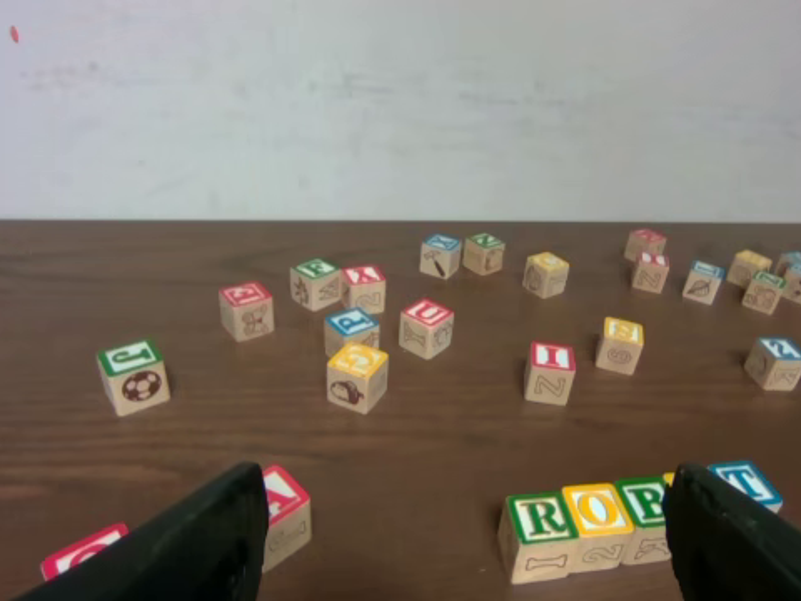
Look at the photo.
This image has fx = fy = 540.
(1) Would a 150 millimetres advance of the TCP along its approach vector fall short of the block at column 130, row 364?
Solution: Yes.
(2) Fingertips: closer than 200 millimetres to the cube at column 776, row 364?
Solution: No.
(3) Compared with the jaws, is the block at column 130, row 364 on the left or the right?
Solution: Left.
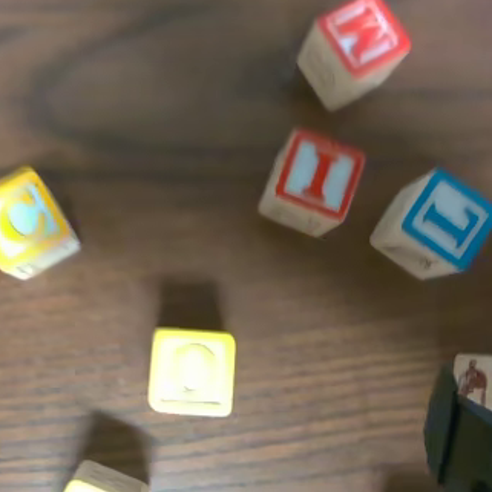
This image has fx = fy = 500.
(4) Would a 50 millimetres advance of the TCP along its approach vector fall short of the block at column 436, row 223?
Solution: Yes.
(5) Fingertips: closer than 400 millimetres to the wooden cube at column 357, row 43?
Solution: Yes.
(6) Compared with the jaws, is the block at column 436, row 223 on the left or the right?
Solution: Right.
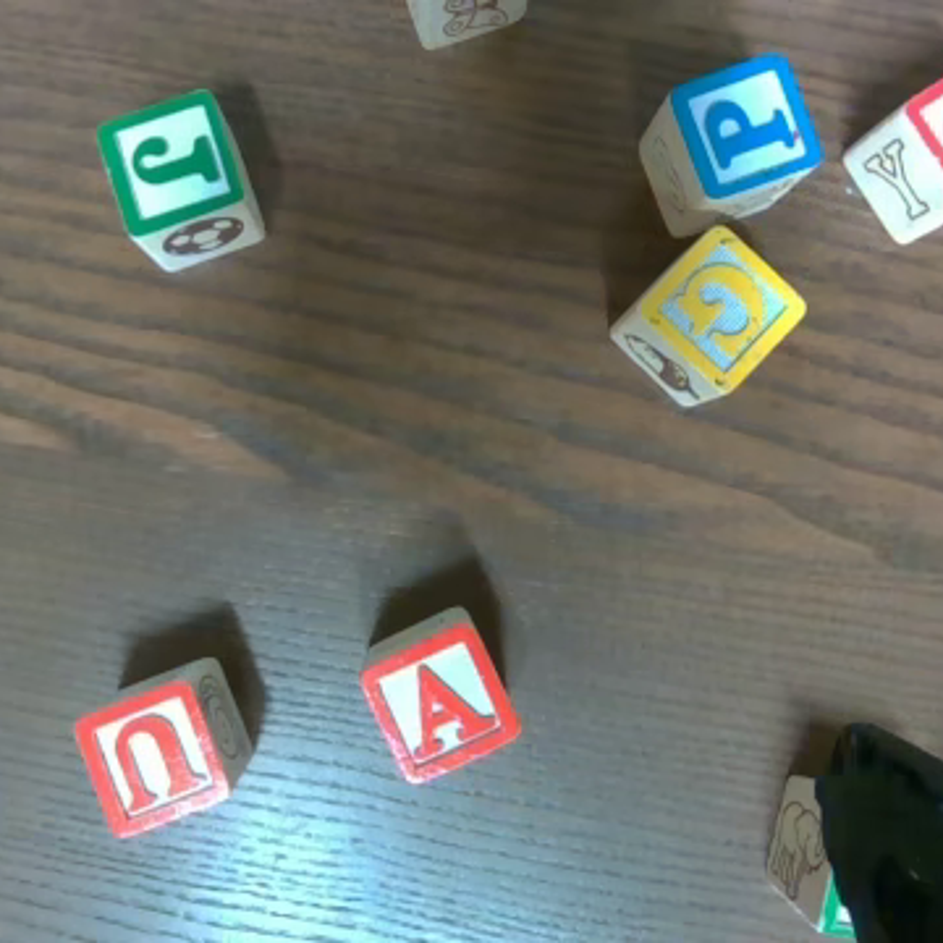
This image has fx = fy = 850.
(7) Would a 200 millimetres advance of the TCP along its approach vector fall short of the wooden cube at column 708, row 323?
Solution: No.
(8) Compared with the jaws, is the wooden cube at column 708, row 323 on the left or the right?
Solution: Right.
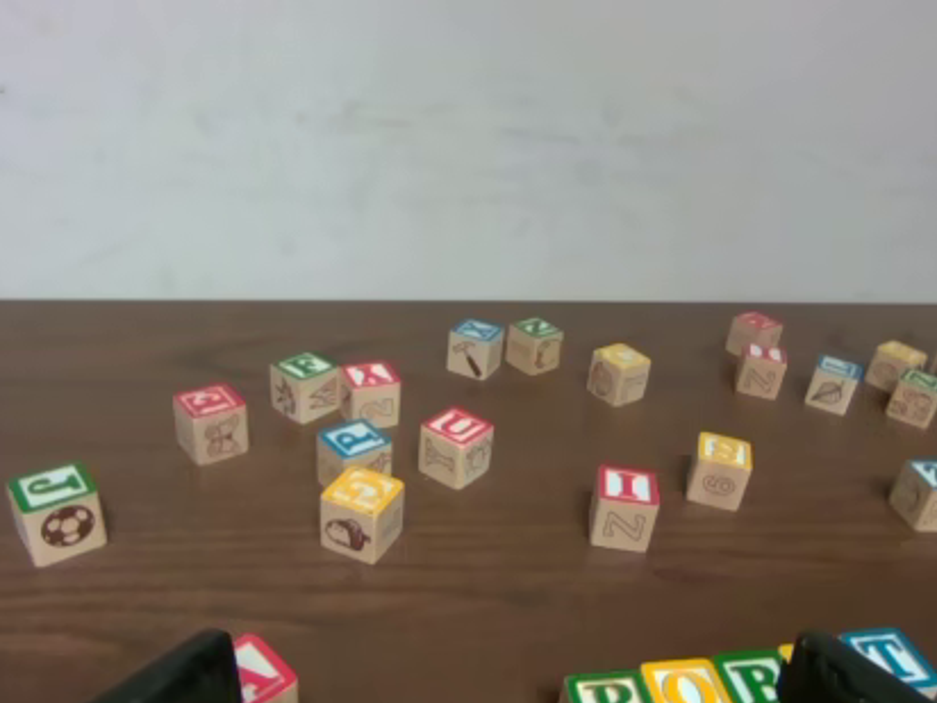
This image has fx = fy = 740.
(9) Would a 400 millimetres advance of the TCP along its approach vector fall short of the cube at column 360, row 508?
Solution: No.
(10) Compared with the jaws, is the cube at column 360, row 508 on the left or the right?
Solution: Left.
